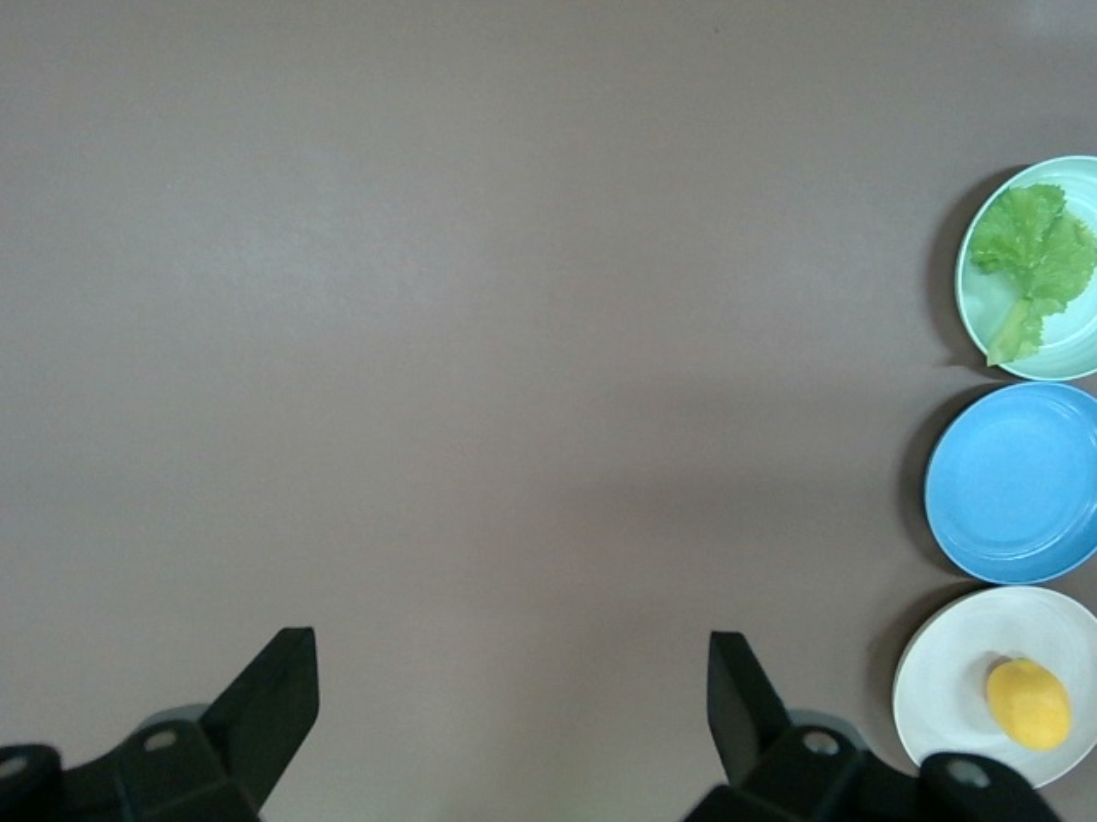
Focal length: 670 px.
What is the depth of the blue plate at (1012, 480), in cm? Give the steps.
Physical span ≈ 19.6 cm
Opposite edges: (1011, 386), (1011, 583)
Apparent span = 583 - 386 = 197 px
Distance = focal length × physical span / apparent span = 670 × 19.6 / 197 = 66.7 cm
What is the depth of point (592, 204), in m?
0.593
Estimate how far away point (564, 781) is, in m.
0.680
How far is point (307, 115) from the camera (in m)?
0.572
